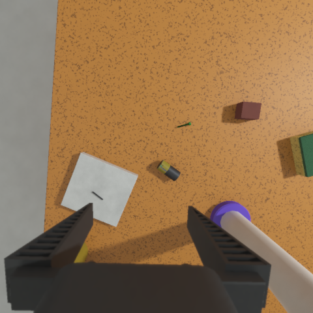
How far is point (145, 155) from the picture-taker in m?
0.431

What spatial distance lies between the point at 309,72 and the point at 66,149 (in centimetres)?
58.0

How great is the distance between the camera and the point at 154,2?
1.289ft

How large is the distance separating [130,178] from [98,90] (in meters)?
0.213

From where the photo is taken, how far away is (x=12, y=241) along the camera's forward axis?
118.9 centimetres

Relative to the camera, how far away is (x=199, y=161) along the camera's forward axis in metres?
0.441

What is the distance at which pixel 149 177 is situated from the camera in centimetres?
43.8

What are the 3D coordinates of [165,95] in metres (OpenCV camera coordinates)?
(0.019, -0.138, 0.418)

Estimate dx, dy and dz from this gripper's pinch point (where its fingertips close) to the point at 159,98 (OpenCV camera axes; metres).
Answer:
(0.017, -0.175, 0.286)

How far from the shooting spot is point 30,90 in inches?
42.64

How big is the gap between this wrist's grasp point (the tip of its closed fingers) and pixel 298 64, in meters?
0.508

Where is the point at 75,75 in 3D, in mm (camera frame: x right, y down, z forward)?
(-181, -182, 399)

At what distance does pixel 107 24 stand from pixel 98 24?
2.0 cm

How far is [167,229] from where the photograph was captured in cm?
45.7

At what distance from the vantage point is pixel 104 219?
42.2 centimetres

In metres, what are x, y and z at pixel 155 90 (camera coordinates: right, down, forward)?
(-0.002, -0.149, 0.415)

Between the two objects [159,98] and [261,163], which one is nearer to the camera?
[159,98]

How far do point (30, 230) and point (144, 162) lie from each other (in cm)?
122.5

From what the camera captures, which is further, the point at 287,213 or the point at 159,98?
the point at 287,213

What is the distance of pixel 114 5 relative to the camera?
1.272 feet

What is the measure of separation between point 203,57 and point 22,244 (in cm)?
153.2

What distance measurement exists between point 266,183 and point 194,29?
15.37 inches

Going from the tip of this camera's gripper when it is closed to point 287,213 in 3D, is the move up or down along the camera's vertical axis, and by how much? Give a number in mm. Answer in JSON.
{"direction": "down", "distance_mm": 98}
